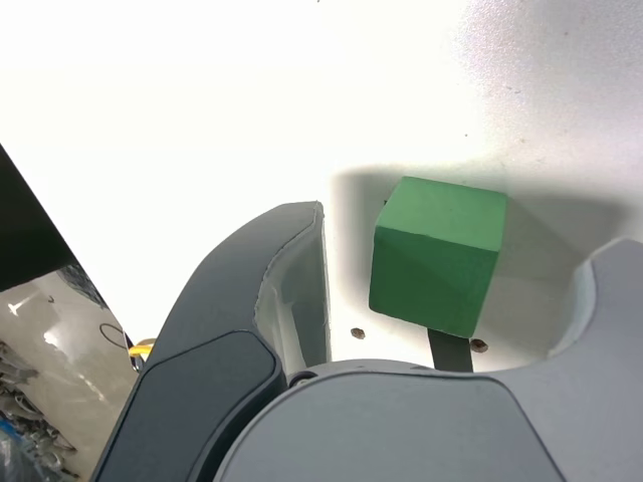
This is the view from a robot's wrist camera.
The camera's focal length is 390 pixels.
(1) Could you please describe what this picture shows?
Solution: A close-up view past a gray gripper shows a green block on a bright white surface, with a cluttered floor partly visible at the lower left.
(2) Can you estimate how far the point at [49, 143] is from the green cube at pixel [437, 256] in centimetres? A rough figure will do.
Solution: 25 centimetres.
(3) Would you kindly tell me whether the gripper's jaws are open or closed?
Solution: The gripper's jaws are open, with a gap between them.
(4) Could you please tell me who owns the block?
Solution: I'm afraid the photo can't show who owns the block.
